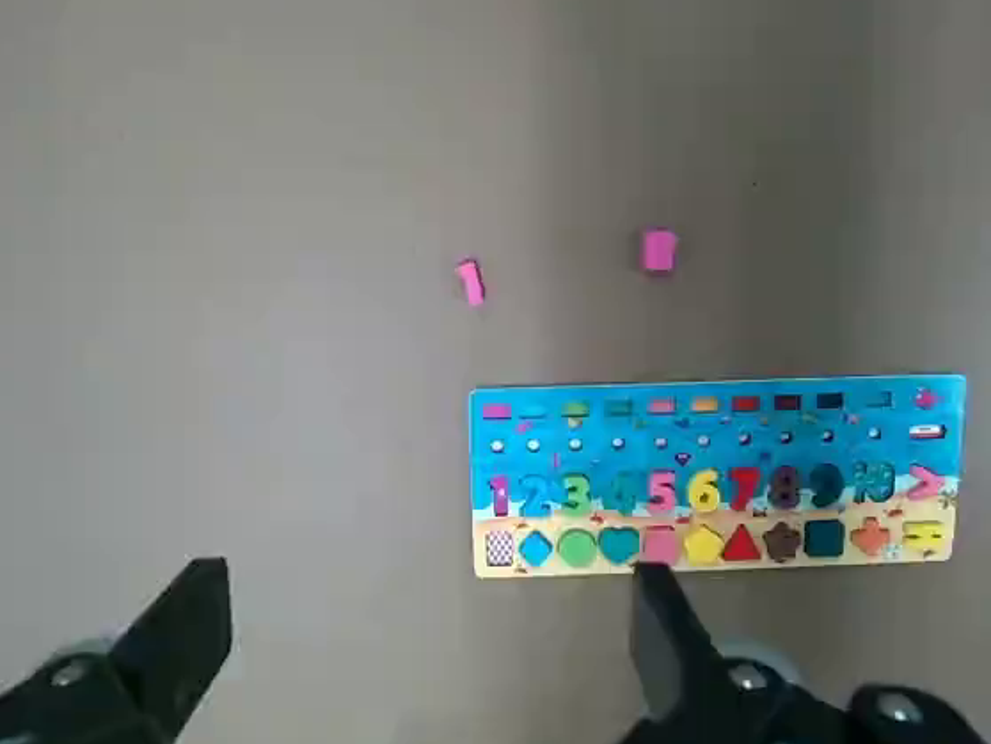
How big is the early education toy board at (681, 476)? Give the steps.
Physical size ≈ 45.4 cm
Edges: (471, 482), (959, 469)
Apparent size = sqrt((959 - 471)^2 + (482 - 469)^2) = 488 px
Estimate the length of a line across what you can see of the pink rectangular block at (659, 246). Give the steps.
Physical size ≈ 3.6 cm
Edges: (657, 273), (661, 230)
Apparent size = sqrt((661 - 657)^2 + (273 - 230)^2) = 43 px
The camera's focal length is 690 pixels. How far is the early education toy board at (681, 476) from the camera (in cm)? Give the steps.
Distance = focal length * physical size / apparent size = 690 * 45.4 / 488 = 64.2 cm
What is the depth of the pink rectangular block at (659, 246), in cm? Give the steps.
Distance = focal length * physical size / apparent size = 690 * 3.6 / 43 = 57.8 cm
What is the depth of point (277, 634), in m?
0.656
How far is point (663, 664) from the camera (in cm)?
11.4
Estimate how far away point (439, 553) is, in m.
0.645
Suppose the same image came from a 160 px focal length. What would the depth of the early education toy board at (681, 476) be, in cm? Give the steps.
Distance = focal length * physical size / apparent size = 160 * 45.4 / 488 = 14.9 cm
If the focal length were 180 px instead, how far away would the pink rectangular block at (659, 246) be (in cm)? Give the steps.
Distance = focal length * physical size / apparent size = 180 * 3.6 / 43 = 15.1 cm
